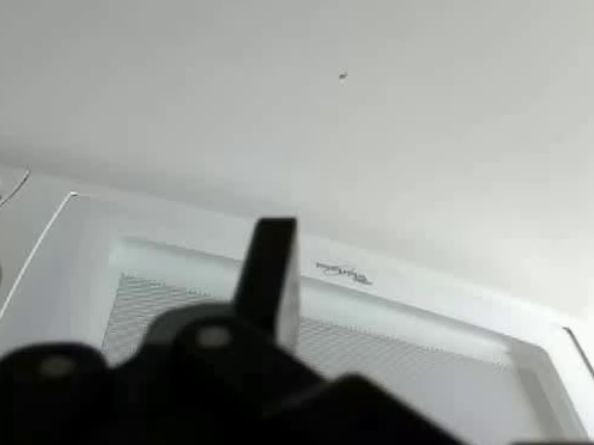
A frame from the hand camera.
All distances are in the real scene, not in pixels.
Operator: How far do you reckon the spot at (256, 77) is from the spot at (108, 262)?
Robot: 157 mm
Operator: Is it more than 800 mm from the camera to the spot at (593, 102)?
Robot: no
Operator: does the spot at (370, 306) sit further than 1000 mm away from the lens
Robot: no
Operator: In terms of depth, which comes first from the camera: the spot at (108, 262) or the spot at (464, 197)?
Robot: the spot at (108, 262)
